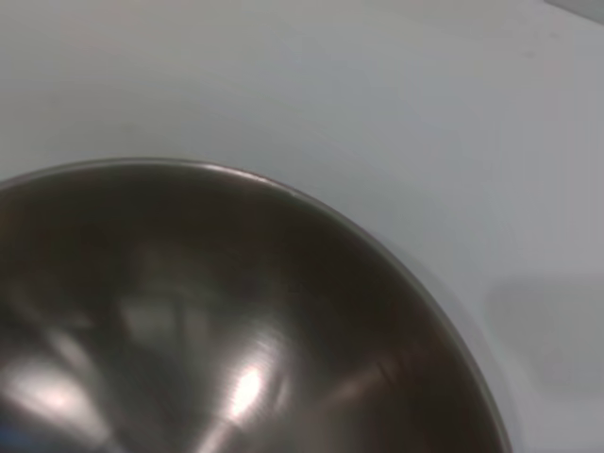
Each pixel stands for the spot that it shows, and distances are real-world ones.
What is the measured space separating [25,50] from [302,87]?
147 mm

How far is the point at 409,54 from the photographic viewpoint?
31.0cm

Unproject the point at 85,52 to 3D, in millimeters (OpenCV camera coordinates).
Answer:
(-118, -93, 305)

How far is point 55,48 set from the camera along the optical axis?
1.002 ft

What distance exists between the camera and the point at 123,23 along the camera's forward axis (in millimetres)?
314

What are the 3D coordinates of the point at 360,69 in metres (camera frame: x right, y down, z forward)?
(0.028, -0.084, 0.305)

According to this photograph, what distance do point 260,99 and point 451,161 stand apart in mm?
102

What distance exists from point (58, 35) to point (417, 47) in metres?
0.193

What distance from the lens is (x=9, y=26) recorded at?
0.309 meters

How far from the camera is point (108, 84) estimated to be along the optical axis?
29.9 centimetres

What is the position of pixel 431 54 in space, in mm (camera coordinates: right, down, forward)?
(67, -94, 311)

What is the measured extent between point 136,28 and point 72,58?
0.123 feet

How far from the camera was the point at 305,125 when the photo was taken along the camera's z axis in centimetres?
28.9

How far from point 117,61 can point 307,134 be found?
0.359 ft

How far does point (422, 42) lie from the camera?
0.314 m

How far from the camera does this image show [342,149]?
284 millimetres

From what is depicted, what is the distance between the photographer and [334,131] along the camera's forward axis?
0.945 feet

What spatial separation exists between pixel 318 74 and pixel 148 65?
9.0 cm
